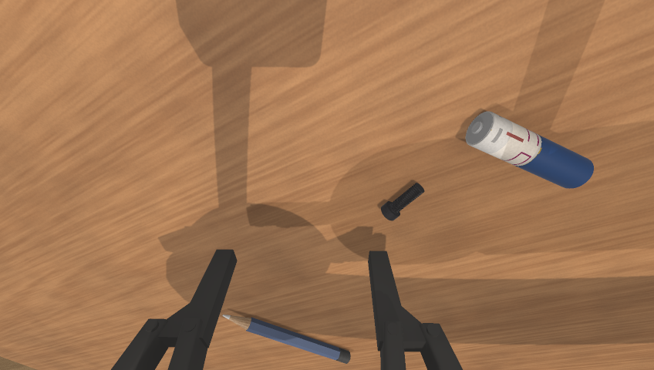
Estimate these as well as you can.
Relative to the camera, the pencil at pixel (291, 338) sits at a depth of 23 cm.
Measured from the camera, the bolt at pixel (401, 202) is 13 cm away.
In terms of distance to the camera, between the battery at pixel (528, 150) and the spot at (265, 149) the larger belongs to the spot at (265, 149).
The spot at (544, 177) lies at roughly 11 cm from the camera.
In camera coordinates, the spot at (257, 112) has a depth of 12 cm.
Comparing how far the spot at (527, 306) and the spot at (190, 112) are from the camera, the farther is the spot at (527, 306).
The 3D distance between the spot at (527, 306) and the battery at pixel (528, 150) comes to 15 cm.
